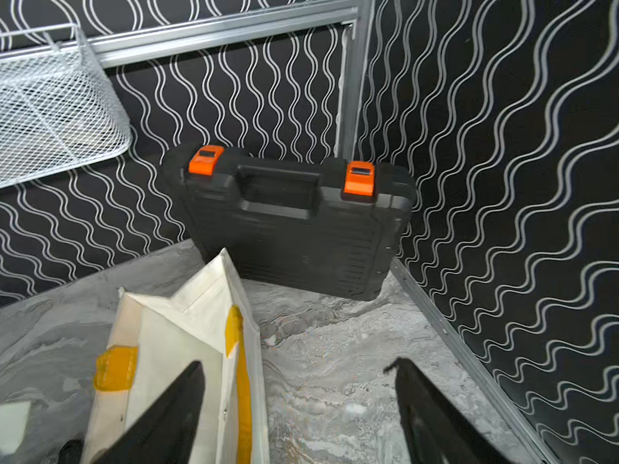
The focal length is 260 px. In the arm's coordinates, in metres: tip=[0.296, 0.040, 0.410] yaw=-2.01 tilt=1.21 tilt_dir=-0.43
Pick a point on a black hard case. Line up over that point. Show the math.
Black hard case: pixel (304, 236)
Where the gripper would land: (312, 460)
Offset right in the picture ≈ -0.006 m
Offset up in the picture ≈ 0.245 m
Picture right, in the arm's axes = (cos(yaw), sin(yaw)) = (cos(-2.01), sin(-2.01)) = (-0.425, -0.905)
Picture up, in the arm's axes = (-sin(yaw), cos(yaw)) = (0.905, -0.425)
Move = offset right × picture right + offset up × picture up = -0.006 × (-0.425, -0.905) + 0.245 × (0.905, -0.425) = (0.224, -0.099) m
Goal = tip + move = (0.296, 0.040) + (0.224, -0.099) = (0.520, -0.059) m
Length of the move = √(0.224² + (-0.099)²) = 0.245 m
Lined up to begin with (within 0.02 m)? 0.245 ≥ 0.02, so no
